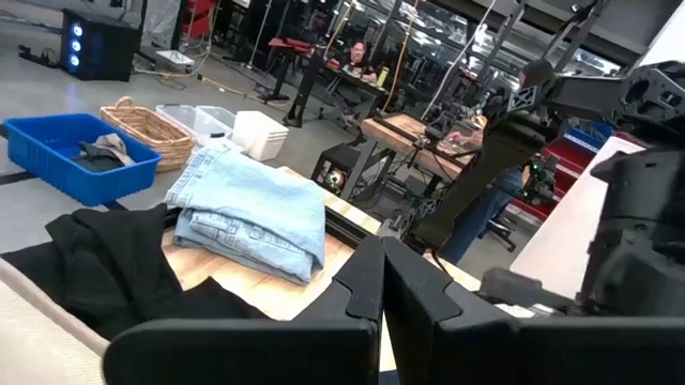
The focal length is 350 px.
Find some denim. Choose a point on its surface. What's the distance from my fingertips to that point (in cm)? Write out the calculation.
Where the fingertips would meet: at (377, 255), depth ≈ 11.0 cm
Denim: at (253, 214), depth ≈ 58.7 cm
Forward = object depth - fingertip depth = 58.7 - 11.0 = 47.7 cm
Right of the fingertips ≈ -16.7 cm
Down from the fingertips ≈ 1.3 cm
Total distance = √(forward² + right² + down²) = √(47.7² + (-16.7)² + 1.3²) = 50.6 cm
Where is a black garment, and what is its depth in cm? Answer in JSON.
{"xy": [101, 271], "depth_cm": 40.2}
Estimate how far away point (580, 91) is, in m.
0.36
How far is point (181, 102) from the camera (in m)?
3.03
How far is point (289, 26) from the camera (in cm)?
373.4
